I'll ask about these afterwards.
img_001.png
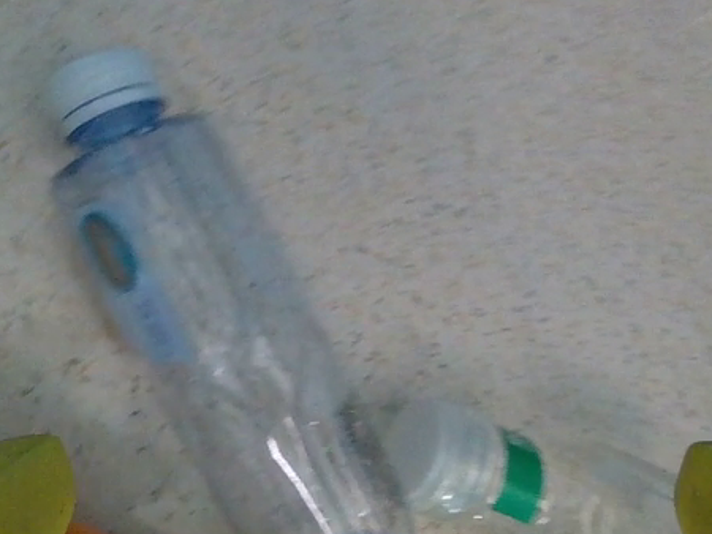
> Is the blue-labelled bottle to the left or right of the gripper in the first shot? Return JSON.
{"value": "left"}
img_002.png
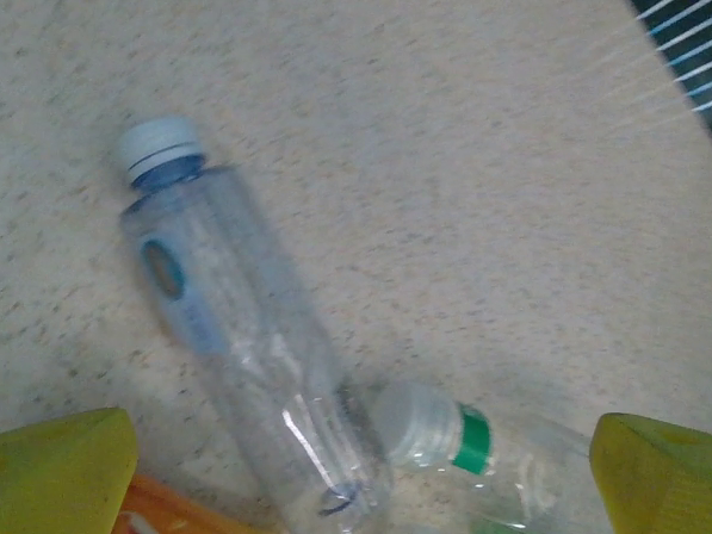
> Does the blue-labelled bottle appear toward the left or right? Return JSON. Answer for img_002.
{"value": "left"}
